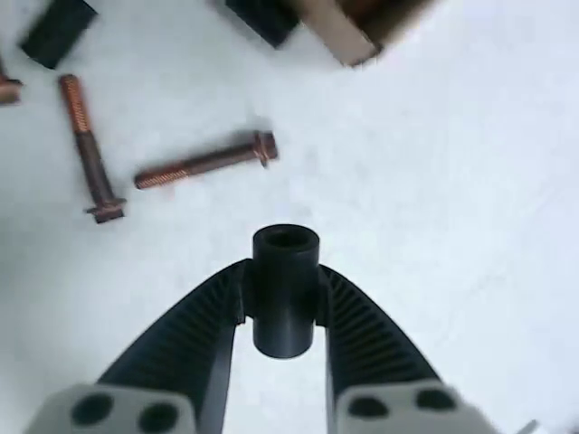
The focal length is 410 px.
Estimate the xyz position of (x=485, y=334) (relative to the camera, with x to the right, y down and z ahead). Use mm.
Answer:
(116, 73, 254)

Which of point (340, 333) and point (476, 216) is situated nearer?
point (340, 333)

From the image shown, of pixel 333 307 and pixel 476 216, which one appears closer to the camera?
pixel 333 307

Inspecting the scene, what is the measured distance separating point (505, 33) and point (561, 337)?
0.188m

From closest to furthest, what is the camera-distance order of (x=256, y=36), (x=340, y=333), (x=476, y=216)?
(x=340, y=333) < (x=256, y=36) < (x=476, y=216)

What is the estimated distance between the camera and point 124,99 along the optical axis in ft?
0.666

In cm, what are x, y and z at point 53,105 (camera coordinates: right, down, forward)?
(-11.9, -5.5, 20.0)

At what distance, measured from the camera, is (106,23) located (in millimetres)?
195

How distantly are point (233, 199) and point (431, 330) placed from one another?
0.472 ft

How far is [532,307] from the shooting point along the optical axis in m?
0.253

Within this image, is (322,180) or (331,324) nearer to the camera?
(331,324)

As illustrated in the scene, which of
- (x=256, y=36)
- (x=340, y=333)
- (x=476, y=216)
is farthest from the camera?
(x=476, y=216)

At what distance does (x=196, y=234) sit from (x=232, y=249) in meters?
0.021

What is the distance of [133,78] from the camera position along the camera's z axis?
201 millimetres

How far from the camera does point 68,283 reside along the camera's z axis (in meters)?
0.220

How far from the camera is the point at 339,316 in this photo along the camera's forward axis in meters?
0.107

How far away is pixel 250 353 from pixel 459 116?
0.589ft

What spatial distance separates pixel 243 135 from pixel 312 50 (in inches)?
2.18

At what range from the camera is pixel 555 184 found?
23.6 centimetres

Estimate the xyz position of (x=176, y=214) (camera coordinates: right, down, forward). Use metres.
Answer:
(-0.065, -0.001, 0.219)

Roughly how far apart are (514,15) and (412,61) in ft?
0.194

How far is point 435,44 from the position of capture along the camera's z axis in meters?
0.213

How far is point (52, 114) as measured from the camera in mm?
201
